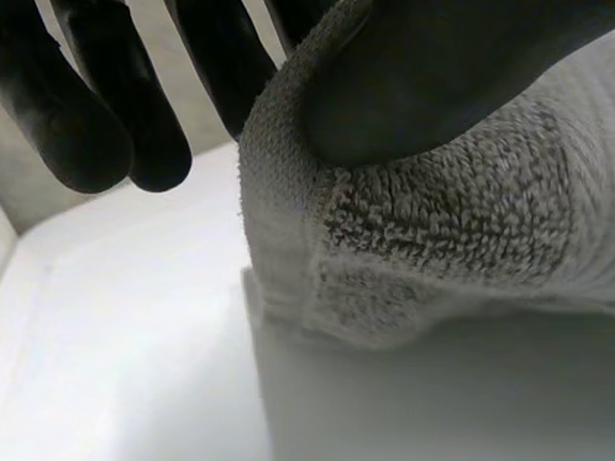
Operator: Would you say the spot at <579, 412> is behind the spot at <143, 416>, depth-wise, from the camera's view?
Robot: No.
Operator: Between the spot at <67, 245> and the spot at <566, 422>, what's closest to the camera?
Robot: The spot at <566, 422>.
Operator: How far away from the viewer does the spot at <159, 331> sit in mm?
Robot: 423 mm.
